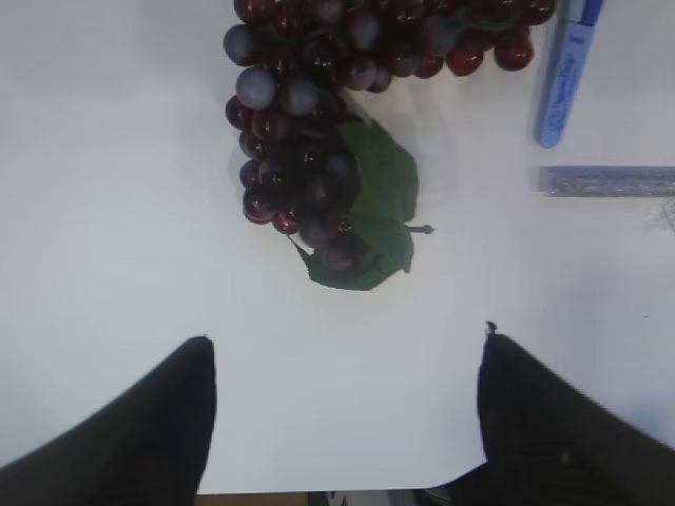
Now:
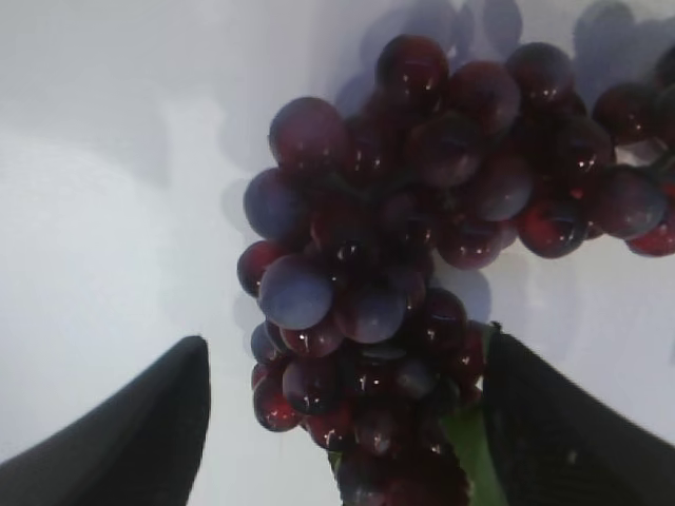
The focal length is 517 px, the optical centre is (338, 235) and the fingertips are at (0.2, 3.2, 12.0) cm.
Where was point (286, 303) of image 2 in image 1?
[249, 84]
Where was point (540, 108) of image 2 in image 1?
out of view
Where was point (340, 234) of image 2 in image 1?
[278, 56]
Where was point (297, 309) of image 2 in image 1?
[256, 88]
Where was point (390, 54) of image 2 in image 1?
out of view
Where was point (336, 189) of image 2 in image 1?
[274, 38]
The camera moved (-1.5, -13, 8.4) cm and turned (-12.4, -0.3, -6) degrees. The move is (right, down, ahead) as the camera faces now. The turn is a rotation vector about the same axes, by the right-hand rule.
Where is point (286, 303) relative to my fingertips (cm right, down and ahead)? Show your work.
In image 1: (249, 84)
Lens distortion: small
With the camera's turn undone = (249, 84) rotated by (12.4, 0.3, 6) degrees = (267, -57)
Parallax in y = -57 − 303 = -360 px
Pixels from centre = -57 − 235 = -292 px
Depth = (focal length × move down − pixels from centre × move ahead) / parallax = (517 × (-13) − (-292) × 8.4) / (-360) = (-6721 − (-2452.8)) / (-360) = -4268.2 / (-360) = 11.9 cm
Right of the camera = (x − centre x) × depth / focal length = (286 − 338) × 11.9 / 517 = -1.2 cm
Down from the camera = (y − centre y) × depth / focal length = (303 − 235) × 11.9 / 517 = 1.6 cm
From the fingertips = (right, down, depth) − fingertips = (-1.2, 1.6, 11.9) − (0.2, 3.2, 12.0) = (-1.4, -1.6, -0.1) cm
Between the fingers? maybe
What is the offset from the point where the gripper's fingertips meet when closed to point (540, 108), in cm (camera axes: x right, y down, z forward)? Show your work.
In image 1: out of view, so can't triangulate
Estimated depth ≈ 13.7 cm
Right of the camera = (x − centre x) × depth / focal length = (540 − 338) × 13.7 / 517 = 5.4 cm
Down from the camera = (y − centre y) × depth / focal length = (108 − 235) × 13.7 / 517 = -3.4 cm
From the fingertips = (right, down, depth) − fingertips = (5.4, -3.4, 13.7) − (0.2, 3.2, 12.0) = (5.2, -6.6, 1.7) cm
Between the fingers? no
